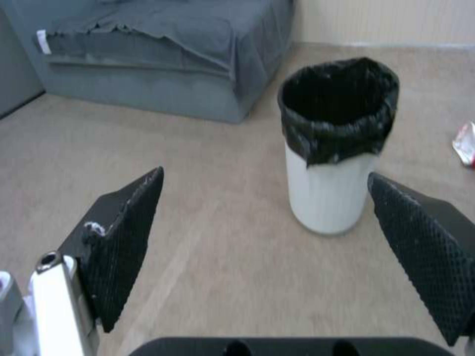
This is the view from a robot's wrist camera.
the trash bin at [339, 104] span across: 20.4cm
